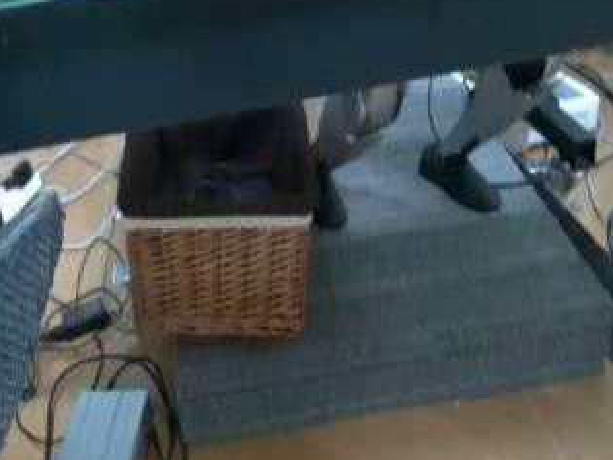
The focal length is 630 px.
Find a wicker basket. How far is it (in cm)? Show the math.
Location: (215, 277)
Edge pixels: (133, 276), (306, 276)
Size in the image = 306 − 133 = 173 px
Actual size ≈ 28.6 cm
Distance from the camera = focal length × actual size / size in the image = 630 × 28.6 / 173 = 104.2 cm
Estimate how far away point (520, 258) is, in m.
1.185
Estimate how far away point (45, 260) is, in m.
0.115
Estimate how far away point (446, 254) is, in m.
1.210
